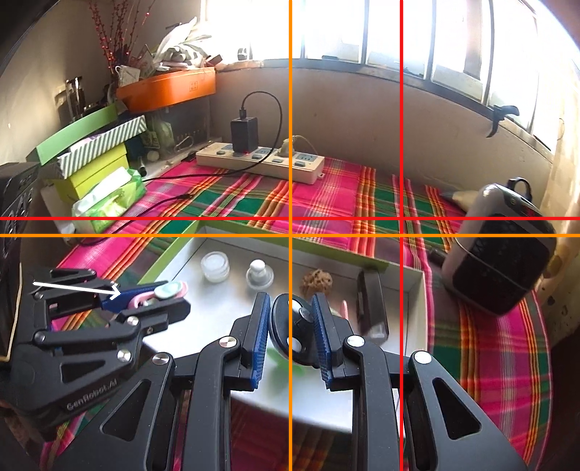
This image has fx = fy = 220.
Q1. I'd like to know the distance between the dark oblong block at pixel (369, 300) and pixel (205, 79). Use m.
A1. distance from the dark oblong block at pixel (369, 300) to pixel (205, 79) is roughly 0.557 m

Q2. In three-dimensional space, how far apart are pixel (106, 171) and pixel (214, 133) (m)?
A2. Pixel (106, 171) and pixel (214, 133) are 0.325 m apart.

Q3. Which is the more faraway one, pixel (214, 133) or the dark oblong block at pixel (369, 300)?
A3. Of the pair pixel (214, 133) and the dark oblong block at pixel (369, 300), the one farther out is pixel (214, 133).

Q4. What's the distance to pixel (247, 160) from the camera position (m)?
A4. Pixel (247, 160) is at a depth of 0.371 m.

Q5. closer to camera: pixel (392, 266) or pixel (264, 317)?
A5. When pixel (392, 266) and pixel (264, 317) are compared by distance to the camera, the closer is pixel (264, 317).

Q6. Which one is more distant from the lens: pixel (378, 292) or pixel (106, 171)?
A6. When pixel (378, 292) and pixel (106, 171) are compared by camera distance, the farther is pixel (106, 171).

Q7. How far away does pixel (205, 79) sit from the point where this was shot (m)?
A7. Pixel (205, 79) lies at roughly 0.398 m from the camera.

